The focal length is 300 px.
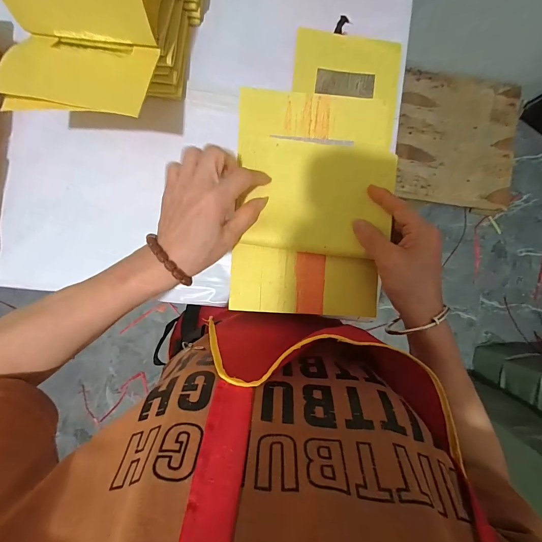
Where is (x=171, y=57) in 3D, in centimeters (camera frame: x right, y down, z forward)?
(-13.3, -28.4, 40.1)

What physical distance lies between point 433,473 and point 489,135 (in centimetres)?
153.4

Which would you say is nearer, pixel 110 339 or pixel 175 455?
pixel 175 455

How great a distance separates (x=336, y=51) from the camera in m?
0.457

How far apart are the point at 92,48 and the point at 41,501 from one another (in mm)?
456

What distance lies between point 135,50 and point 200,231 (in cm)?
29.2

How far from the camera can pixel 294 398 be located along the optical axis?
0.203m

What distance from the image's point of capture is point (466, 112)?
4.057ft

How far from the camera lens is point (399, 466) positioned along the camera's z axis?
0.168m

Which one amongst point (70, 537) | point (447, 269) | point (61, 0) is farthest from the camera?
point (447, 269)

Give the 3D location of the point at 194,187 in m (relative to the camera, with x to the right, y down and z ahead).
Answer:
(-0.065, -0.071, 0.257)

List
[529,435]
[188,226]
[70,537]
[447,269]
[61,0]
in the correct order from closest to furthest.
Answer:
[70,537]
[188,226]
[61,0]
[529,435]
[447,269]

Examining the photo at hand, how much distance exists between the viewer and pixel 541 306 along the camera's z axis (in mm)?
1443

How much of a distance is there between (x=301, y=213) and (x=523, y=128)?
1.694 meters

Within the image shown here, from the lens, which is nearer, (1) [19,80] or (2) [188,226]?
(2) [188,226]

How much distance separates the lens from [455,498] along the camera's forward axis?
17.0 cm

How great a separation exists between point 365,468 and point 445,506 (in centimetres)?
4.6

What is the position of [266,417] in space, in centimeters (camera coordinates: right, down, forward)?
(-0.3, 9.2, 18.9)

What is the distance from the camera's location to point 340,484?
0.156 m

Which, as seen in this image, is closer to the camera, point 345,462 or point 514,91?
point 345,462

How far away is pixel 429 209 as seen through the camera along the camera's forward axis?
1455 mm

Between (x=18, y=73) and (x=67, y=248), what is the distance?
23.2cm

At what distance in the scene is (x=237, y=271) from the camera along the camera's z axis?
1.016ft
